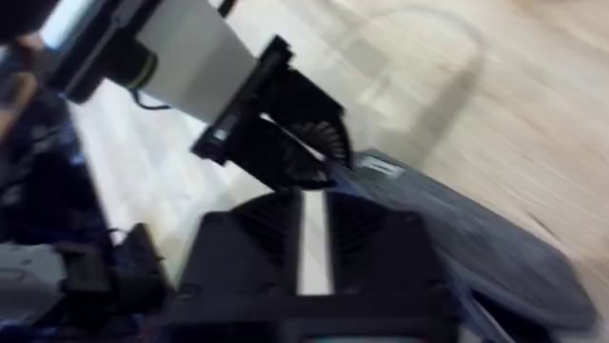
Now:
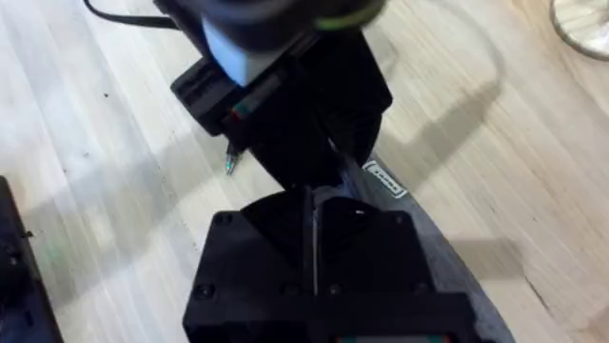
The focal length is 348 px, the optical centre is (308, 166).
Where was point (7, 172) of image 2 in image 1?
[147, 220]
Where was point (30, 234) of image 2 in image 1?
[163, 258]
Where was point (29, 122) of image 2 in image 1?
[154, 183]
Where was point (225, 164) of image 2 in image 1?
hidden
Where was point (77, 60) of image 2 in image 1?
[174, 134]
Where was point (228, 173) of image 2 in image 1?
hidden
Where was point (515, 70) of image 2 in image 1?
[487, 35]
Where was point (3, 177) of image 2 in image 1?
[144, 223]
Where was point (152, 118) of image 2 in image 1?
hidden
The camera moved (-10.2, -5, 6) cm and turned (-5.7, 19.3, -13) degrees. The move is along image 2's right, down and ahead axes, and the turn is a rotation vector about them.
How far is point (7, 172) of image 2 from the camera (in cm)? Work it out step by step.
Match in image 1: (147, 220)
Lens distortion: small
With the camera's turn undone = (147, 220) rotated by (5.7, -19.3, 13) degrees = (-34, 132)
Shift in x = -34 - 7 = -41 px
Pixels from centre = -34 - 308 = -342 px
Depth = (focal length * move right - pixels from centre * move ahead) / shift = (348 * (-10.2) - (-342) * 6) / (-41) = (-3549.6 - (-2052)) / (-41) = -1497.6 / (-41) = 36.5 cm
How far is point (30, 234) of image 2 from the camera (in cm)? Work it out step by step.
Match in image 1: (163, 258)
Lens distortion: small
With the camera's turn undone = (163, 258) rotated by (5.7, -19.3, 13) degrees = (-18, 182)
Shift in y = 182 - 234 = -52 px
Pixels from centre = 182 - 166 = 16 px
Depth = (focal length * move down - pixels from centre * move ahead) / shift = (348 * (-5) - 16 * 6) / (-52) = (-1740 - 96) / (-52) = -1836 / (-52) = 35.3 cm
